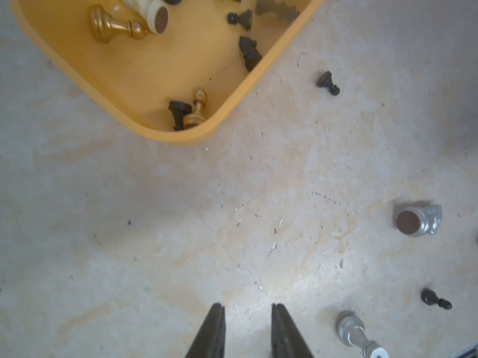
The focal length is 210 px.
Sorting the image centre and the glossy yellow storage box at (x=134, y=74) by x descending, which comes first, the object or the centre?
the centre
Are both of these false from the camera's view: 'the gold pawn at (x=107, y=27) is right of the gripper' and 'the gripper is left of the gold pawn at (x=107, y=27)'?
yes
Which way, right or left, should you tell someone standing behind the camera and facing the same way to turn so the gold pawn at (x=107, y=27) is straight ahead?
left
